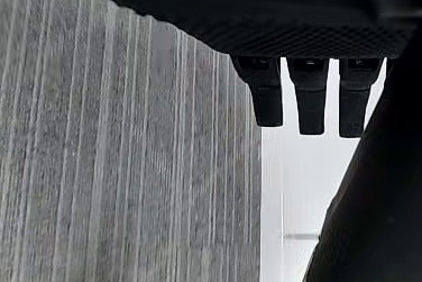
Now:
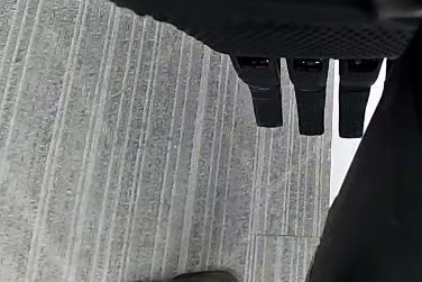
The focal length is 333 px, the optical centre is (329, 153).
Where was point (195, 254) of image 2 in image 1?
[105, 275]
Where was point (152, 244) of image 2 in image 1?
[49, 269]
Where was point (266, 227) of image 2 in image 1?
[190, 237]
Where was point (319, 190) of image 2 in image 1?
[249, 192]
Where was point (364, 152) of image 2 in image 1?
on the gripper
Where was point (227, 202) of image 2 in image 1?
[141, 214]
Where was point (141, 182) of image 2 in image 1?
[32, 198]
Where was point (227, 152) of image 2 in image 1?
[139, 157]
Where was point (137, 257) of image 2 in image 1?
out of view
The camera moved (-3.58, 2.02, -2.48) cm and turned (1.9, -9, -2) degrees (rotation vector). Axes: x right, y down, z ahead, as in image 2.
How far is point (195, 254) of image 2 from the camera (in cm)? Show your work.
Match in image 1: (105, 275)
Lens distortion: small
Corrected for the turn = (105, 275) rotated by (-1.9, 9, 2) degrees = (168, 270)
Disparity in x = 168 - 195 = -27 px
Pixels from centre = 168 - 329 = -161 px
Depth = (focal length * move right - pixels from centre * move ahead) / disparity = (333 * (-3.58) - (-161) * (-2.48)) / (-27) = (-1192.14 - 399.28) / (-27) = -1591.42 / (-27) = 58.9 cm
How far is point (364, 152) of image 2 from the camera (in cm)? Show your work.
Match in image 1: it moves with the camera, so can't triangulate
Depth: about 5.5 cm
